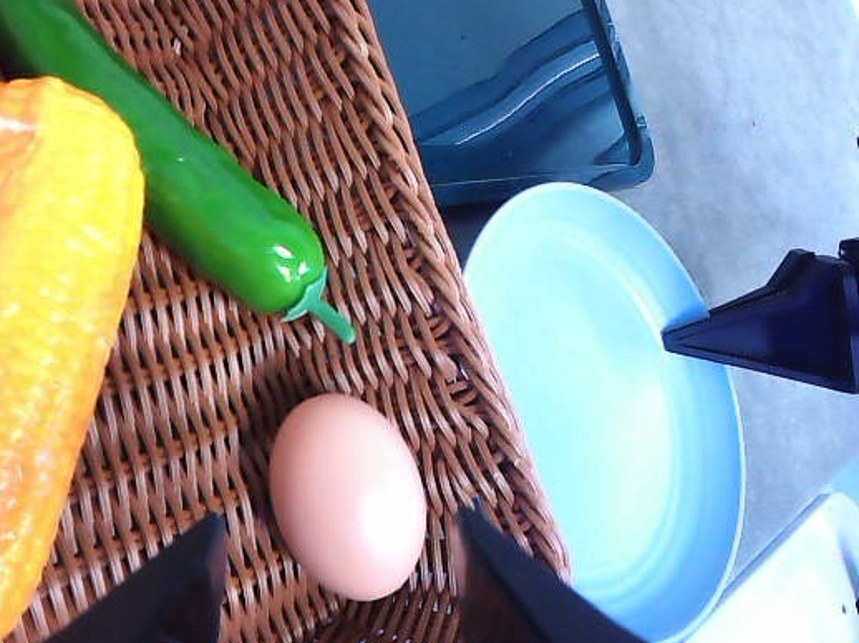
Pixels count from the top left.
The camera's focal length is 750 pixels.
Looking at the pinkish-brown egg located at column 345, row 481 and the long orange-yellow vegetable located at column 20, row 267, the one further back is the pinkish-brown egg.
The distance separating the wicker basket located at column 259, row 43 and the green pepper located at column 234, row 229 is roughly 7 cm.
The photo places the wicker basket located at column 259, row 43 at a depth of 24 cm.
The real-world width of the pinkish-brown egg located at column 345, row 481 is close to 4 cm.
